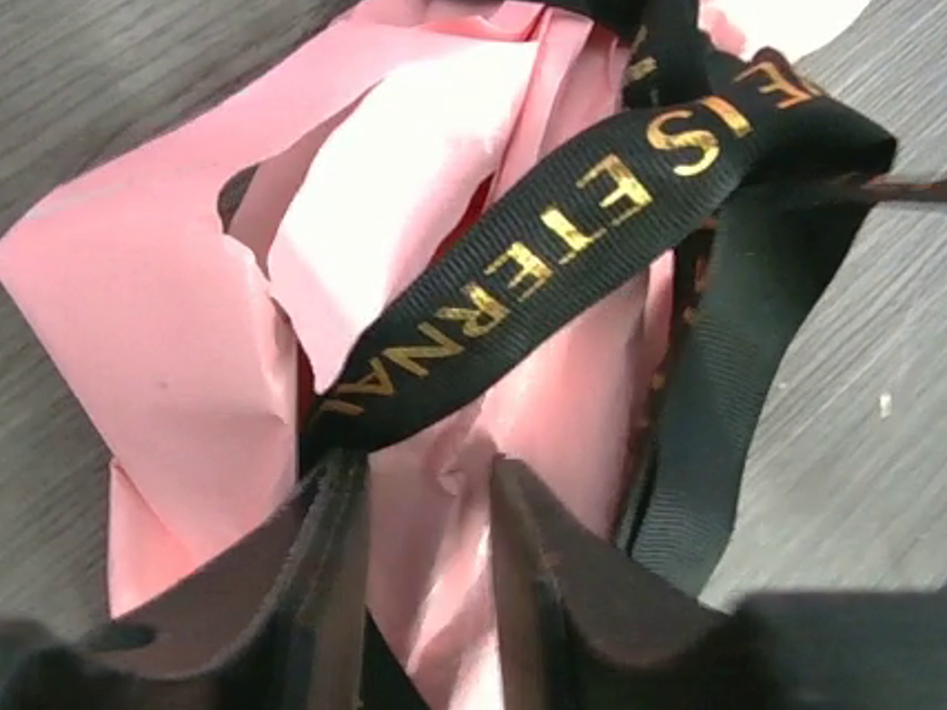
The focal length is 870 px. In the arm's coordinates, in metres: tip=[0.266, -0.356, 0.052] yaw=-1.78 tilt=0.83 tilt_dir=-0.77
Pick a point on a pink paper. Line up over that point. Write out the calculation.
Pink paper: at (169, 318)
Spot straight below the gripper: (426, 473)
Gap right in the picture ≈ -0.043 m
Gap up in the picture ≈ 0.031 m
Picture right, in the arm's axes = (cos(yaw), sin(yaw)) = (cos(-1.78), sin(-1.78)) = (-0.208, -0.978)
Picture up, in the arm's axes = (-sin(yaw), cos(yaw)) = (0.978, -0.208)
Move = gap right × picture right + gap up × picture up = -0.043 × (-0.208, -0.978) + 0.031 × (0.978, -0.208) = (0.039, 0.036) m
Target = tip + move = (0.266, -0.356) + (0.039, 0.036) = (0.305, -0.320) m
Distance to move = √(0.039² + 0.036²) = 0.053 m
Lined up already (within 0.02 m)? 0.053 ≥ 0.02, so no
